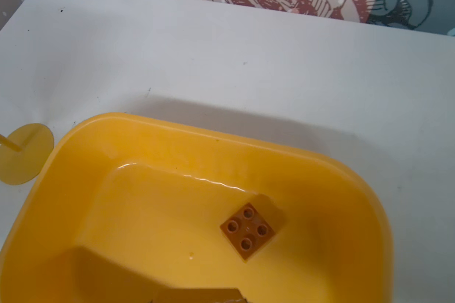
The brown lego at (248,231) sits 19.5 centimeters from the camera.
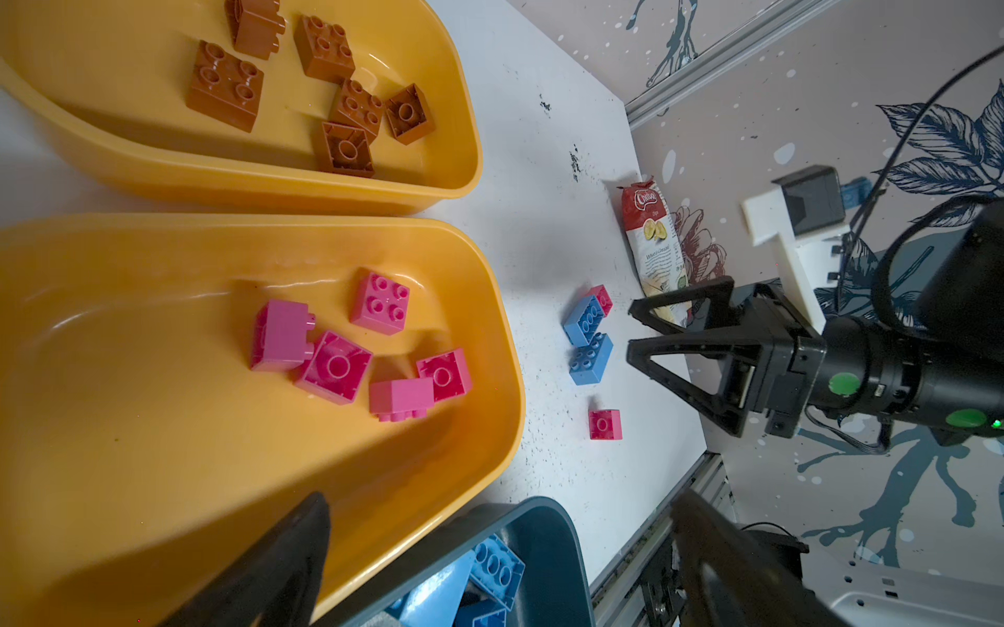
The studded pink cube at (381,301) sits 23.9 centimeters from the camera.
